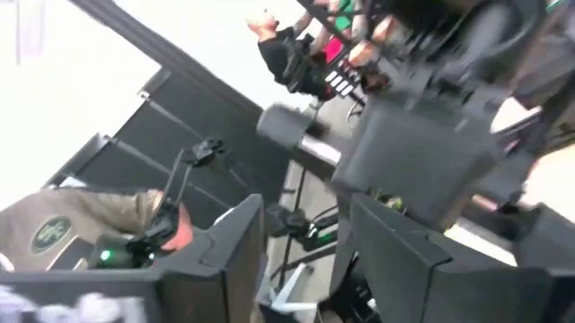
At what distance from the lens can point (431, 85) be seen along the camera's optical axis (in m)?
0.148

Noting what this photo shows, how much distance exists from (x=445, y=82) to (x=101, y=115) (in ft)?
11.409

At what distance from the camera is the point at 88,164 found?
2.286m

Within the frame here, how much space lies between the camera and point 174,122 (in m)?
2.837

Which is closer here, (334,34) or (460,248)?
(460,248)

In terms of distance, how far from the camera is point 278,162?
3437 mm

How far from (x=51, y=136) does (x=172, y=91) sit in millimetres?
1193

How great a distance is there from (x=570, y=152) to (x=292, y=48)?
1478mm

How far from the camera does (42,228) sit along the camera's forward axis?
650 millimetres

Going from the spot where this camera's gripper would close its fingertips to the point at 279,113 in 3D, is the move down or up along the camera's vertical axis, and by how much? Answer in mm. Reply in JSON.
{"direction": "up", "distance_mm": 48}

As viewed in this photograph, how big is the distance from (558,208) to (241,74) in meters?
3.352

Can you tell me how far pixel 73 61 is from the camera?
3163mm

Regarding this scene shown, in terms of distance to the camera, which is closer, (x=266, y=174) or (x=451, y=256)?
(x=451, y=256)

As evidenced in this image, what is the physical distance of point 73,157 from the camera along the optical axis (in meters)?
2.429

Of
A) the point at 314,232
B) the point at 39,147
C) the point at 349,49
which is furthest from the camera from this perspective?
the point at 39,147

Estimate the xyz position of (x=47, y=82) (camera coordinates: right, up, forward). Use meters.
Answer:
(-2.451, 0.788, 2.968)

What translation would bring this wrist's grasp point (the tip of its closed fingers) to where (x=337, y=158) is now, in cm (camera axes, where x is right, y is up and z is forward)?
(2.2, 1.9, 7.4)

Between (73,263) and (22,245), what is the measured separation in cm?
14.2

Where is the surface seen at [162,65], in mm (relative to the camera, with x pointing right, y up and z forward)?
(-207, 157, 486)

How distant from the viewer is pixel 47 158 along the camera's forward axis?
2605 millimetres

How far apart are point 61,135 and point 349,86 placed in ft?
9.040

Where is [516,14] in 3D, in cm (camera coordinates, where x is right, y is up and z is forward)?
(10.9, 6.8, 13.6)

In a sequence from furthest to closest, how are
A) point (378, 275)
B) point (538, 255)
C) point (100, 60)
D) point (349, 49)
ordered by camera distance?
1. point (100, 60)
2. point (349, 49)
3. point (538, 255)
4. point (378, 275)

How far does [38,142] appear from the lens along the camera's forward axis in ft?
8.767

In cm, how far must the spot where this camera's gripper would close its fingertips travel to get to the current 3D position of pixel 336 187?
5.7

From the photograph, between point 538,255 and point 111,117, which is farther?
point 111,117

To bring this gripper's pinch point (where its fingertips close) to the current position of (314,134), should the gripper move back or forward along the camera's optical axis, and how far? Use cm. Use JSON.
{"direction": "forward", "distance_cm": 8.4}
